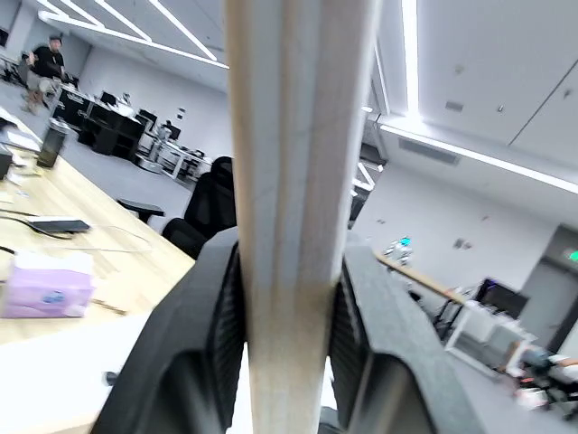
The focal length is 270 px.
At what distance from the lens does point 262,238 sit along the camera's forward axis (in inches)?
2.38

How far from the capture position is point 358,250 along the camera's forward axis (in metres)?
0.07

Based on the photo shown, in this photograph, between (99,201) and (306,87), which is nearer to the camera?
(306,87)

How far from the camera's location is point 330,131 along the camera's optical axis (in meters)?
0.05

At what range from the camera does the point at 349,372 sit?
59mm

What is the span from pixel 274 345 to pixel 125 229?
1.09 meters

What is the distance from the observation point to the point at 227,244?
0.08 meters

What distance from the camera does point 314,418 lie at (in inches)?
3.58

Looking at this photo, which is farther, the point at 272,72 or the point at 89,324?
the point at 89,324

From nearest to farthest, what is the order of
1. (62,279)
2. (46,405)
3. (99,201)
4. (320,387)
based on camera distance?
1. (320,387)
2. (46,405)
3. (62,279)
4. (99,201)

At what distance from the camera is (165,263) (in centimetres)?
88.8

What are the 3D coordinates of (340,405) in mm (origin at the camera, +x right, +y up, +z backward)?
(13, -43, -65)

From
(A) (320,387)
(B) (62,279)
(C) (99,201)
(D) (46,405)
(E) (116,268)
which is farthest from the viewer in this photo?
(C) (99,201)

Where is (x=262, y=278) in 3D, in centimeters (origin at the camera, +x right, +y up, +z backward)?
(-0.6, -1.3, -6.5)

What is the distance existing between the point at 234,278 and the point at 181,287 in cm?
1.2

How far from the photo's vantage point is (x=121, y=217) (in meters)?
1.08

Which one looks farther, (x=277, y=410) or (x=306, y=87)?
(x=277, y=410)

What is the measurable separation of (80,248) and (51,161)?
0.75 metres

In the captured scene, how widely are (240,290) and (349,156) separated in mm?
42

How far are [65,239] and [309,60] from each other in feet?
3.05

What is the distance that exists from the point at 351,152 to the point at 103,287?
0.73 metres

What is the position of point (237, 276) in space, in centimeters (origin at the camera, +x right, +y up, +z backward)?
(-1.3, -1.3, -6.9)

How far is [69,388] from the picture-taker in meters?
0.38
